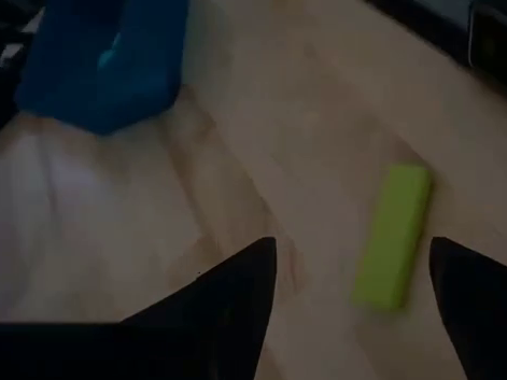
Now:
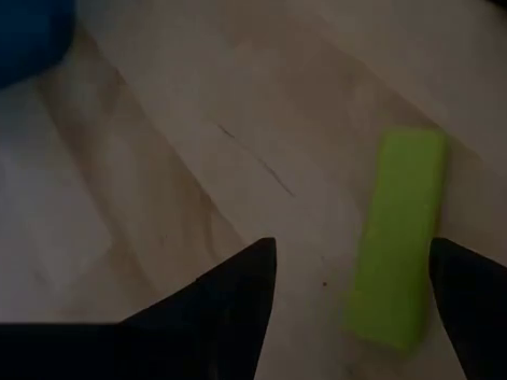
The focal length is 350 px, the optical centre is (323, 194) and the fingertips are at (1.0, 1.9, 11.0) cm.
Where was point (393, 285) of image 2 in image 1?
[385, 269]
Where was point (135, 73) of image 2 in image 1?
[224, 120]
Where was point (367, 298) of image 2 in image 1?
[368, 276]
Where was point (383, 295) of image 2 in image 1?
[379, 275]
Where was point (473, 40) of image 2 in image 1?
[459, 104]
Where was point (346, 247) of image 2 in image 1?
[356, 244]
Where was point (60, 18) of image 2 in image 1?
[172, 77]
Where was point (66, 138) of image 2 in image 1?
[174, 162]
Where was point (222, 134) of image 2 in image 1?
[281, 166]
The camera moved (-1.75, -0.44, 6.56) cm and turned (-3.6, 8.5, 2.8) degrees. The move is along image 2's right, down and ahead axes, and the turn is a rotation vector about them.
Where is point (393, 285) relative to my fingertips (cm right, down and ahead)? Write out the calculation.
Same point in image 1: (385, 269)
Lens distortion: small
With the camera's turn undone = (385, 269) rotated by (3.6, -8.5, -2.8) degrees = (335, 243)
Shift in x = 335 - 393 = -58 px
Pixels from centre = 335 - 323 = 12 px
Depth = (focal length · move right - pixels from centre · move ahead) / shift = (350 · (-1.75) - 12 · 6.56) / (-58) = (-612.5 - 78.72) / (-58) = -691.22 / (-58) = 11.9 cm
Right of the camera = (x - centre x) · depth / focal length = (393 - 323) · 11.9 / 350 = 2.4 cm
Down from the camera = (y - centre y) · depth / focal length = (285 - 194) · 11.9 / 350 = 3.1 cm
Offset = (right, down, depth) - fingertips = (2.4, 3.1, 11.9) - (1.0, 1.9, 11.0) = (1.4, 1.2, 0.9) cm
Between the fingers? maybe
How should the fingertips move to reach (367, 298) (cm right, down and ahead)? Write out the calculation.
Same point in image 1: (368, 276)
Lens distortion: small
With the camera's turn undone = (368, 276) rotated by (3.6, -8.5, -2.8) degrees = (319, 251)
Shift in x = 319 - 367 = -48 px
Pixels from centre = 319 - 323 = -4 px
Depth = (focal length · move right - pixels from centre · move ahead) / shift = (350 · (-1.75) - (-4) · 6.56) / (-48) = (-612.5 - (-26.24)) / (-48) = -586.26 / (-48) = 12.2 cm
Right of the camera = (x - centre x) · depth / focal length = (367 - 323) · 12.2 / 350 = 1.5 cm
Down from the camera = (y - centre y) · depth / focal length = (298 - 194) · 12.2 / 350 = 3.6 cm
Offset = (right, down, depth) - fingertips = (1.5, 3.6, 12.2) - (1.0, 1.9, 11.0) = (0.5, 1.7, 1.2) cm
Between the fingers? no
